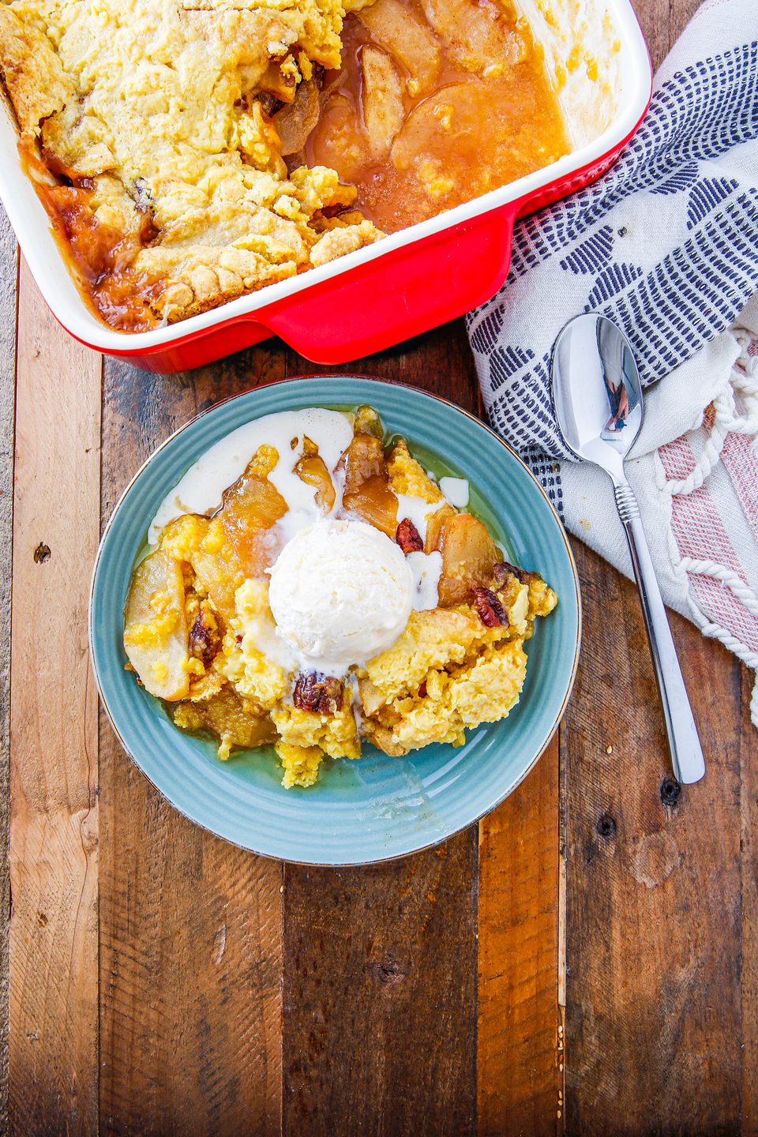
Input: From this vantage point, how far off is the metal spoon in inches? Leave out the unit.
Output: 13.7
Input: Give me the range from the camera to the cooked apple slice at (158,628). Use inches. Leave out the unit.
Output: 12.7
Input: What distance separates the apple dump cake at (325,598) from the camera in inches? Leave out the unit.
Output: 12.2
Input: What's the z-distance of the teal ceramic plate from the camera in inches? Leave out the unit.
Output: 13.5
Input: Has the surface at (308,820) got more than 20 inches of space between it and the camera? (yes/no)
Output: No.
Input: So how far away from us is the scoop of vanilla ice cream in this picture in inches? Leave out the unit.
Output: 12.1
Input: Looking at this photo, what's the depth of the surface at (566,114) in inches? Leave out the unit.
Output: 13.0
Input: What's the z-distance of the surface at (152,242) from the camera in inches? Leave out the unit.
Output: 12.1
